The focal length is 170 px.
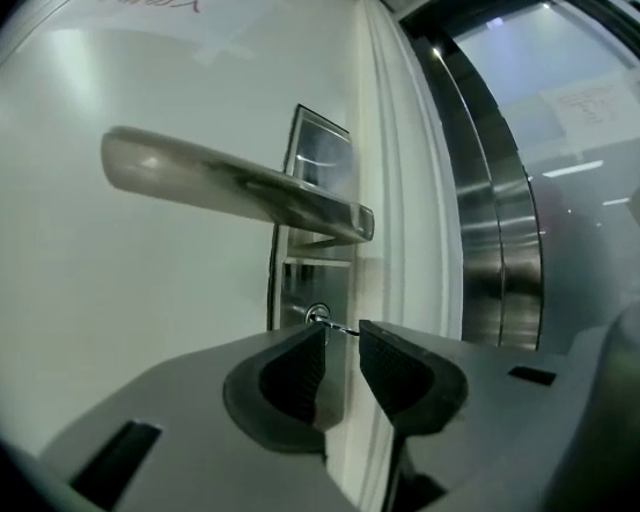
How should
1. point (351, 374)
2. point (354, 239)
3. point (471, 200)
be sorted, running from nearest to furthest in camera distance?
1. point (354, 239)
2. point (351, 374)
3. point (471, 200)

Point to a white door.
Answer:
(104, 293)

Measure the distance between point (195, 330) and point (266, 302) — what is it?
5.3cm

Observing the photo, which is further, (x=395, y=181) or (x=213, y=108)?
(x=395, y=181)

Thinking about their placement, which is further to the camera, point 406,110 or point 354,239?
point 406,110

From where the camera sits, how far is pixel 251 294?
4.82 inches

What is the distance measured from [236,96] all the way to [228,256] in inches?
5.45

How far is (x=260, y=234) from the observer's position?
0.13 metres

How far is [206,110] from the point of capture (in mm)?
100

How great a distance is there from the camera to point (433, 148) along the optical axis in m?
0.20

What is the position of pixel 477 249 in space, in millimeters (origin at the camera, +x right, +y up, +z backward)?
(355, 7, -307)

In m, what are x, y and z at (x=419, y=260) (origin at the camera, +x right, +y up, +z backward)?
(0.105, -0.006, -0.168)

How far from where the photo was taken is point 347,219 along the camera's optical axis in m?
0.09

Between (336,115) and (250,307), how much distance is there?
0.22 metres

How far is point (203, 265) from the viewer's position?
10.7 centimetres

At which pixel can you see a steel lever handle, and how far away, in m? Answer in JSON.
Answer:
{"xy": [232, 182], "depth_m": 0.058}

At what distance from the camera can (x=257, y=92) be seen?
120 millimetres

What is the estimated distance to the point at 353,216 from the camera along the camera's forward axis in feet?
0.29

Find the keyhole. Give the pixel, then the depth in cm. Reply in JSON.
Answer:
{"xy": [316, 314], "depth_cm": 13.6}

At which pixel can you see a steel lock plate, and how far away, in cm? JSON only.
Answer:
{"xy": [302, 147], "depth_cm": 14.1}

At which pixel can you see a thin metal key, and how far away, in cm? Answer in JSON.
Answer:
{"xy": [338, 326], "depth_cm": 14.6}

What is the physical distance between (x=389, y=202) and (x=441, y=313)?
0.14 m
